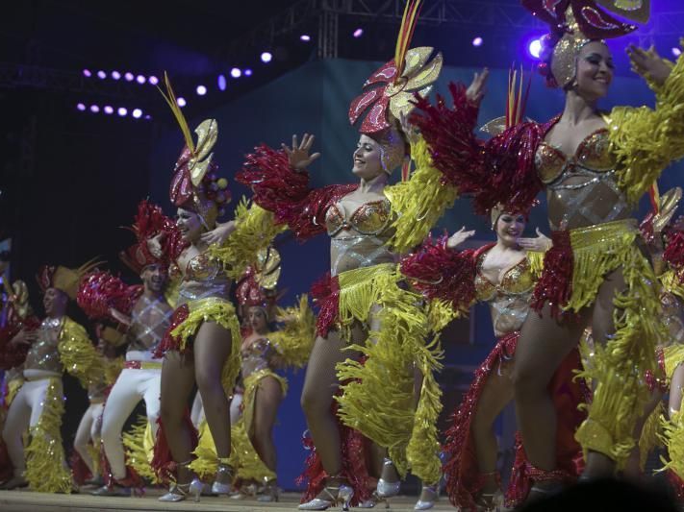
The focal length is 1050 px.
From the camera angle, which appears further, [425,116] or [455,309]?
[455,309]

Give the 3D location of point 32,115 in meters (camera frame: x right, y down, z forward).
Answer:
(-3.39, -1.54, 11.50)

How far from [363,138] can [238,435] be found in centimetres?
316

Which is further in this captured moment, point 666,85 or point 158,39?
point 158,39

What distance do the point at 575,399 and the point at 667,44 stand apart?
7031 millimetres

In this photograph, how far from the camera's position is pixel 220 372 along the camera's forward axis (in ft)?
18.5

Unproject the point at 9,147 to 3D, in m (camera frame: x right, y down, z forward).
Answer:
(-3.75, -1.23, 11.84)

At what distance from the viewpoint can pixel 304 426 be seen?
10294 millimetres

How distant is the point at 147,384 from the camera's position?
21.7 ft

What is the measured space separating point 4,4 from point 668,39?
675 cm

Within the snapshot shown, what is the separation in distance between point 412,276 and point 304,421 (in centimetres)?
559

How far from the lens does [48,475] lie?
6.81 metres

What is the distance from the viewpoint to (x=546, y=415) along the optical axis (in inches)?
137

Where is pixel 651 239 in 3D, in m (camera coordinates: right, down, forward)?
(1.65, -0.09, 5.62)

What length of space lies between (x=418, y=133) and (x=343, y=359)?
108cm

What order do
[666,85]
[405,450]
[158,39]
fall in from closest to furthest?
1. [666,85]
2. [405,450]
3. [158,39]

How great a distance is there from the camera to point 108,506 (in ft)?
15.0

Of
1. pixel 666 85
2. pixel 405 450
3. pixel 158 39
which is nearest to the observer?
pixel 666 85

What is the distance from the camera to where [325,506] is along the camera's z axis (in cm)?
459

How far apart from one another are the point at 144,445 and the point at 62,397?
29.5 inches

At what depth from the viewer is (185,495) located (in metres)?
5.71

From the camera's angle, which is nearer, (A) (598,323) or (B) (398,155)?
(A) (598,323)

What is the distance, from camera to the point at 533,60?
9143 mm
